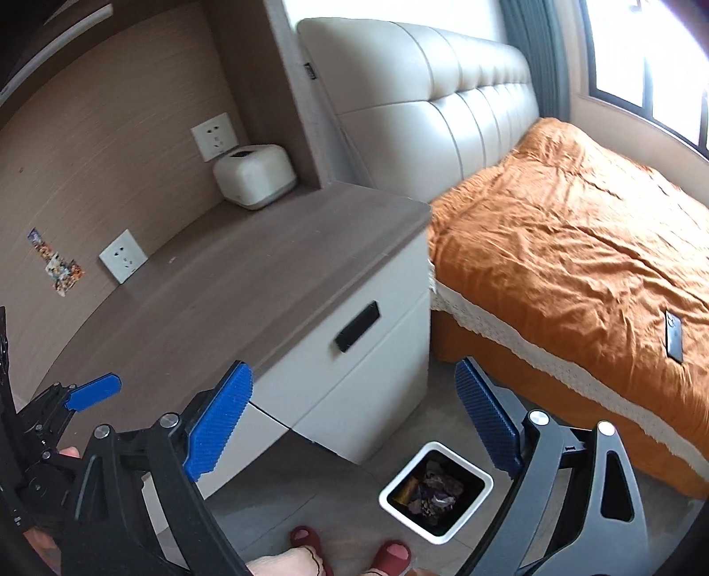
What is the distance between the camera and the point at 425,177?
64.9 centimetres

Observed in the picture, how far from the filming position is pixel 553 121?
3.599ft

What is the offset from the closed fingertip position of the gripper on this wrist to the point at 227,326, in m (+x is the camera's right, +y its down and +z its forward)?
(-0.137, 0.001, 0.142)

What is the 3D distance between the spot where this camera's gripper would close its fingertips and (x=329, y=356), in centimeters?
21.8

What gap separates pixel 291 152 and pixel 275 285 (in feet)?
0.899

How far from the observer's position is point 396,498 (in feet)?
2.049

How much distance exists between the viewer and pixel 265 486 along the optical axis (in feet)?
2.575

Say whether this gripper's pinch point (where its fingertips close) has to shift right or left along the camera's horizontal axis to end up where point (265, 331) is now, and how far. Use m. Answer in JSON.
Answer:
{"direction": "left", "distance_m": 0.088}

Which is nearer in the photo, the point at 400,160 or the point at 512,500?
the point at 512,500

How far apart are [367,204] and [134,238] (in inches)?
18.60

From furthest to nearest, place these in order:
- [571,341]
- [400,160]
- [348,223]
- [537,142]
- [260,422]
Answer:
1. [537,142]
2. [400,160]
3. [571,341]
4. [348,223]
5. [260,422]

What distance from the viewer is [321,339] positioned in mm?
311

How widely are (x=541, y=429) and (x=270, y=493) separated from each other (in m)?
1.058

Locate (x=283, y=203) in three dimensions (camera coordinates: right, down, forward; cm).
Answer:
(-12.1, -15.1, 44.3)

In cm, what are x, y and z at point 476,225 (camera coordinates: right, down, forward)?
(34.6, -18.6, 69.7)

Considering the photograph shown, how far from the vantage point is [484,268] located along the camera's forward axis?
60.1 cm

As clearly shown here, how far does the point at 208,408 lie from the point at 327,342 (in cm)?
24.6

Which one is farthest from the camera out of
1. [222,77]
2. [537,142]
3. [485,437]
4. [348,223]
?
[537,142]

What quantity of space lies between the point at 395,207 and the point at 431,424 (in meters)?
0.796

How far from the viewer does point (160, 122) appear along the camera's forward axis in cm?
35.2

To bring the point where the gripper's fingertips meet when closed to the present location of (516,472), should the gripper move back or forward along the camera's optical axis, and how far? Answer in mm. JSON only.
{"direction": "back", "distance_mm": 75}

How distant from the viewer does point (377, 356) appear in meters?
0.434

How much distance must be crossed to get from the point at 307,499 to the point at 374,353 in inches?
28.75

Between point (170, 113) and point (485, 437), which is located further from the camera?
point (170, 113)

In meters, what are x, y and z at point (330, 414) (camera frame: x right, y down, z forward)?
(-0.038, 0.201, 0.412)

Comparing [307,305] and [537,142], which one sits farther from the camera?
[537,142]

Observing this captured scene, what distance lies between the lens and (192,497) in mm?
42
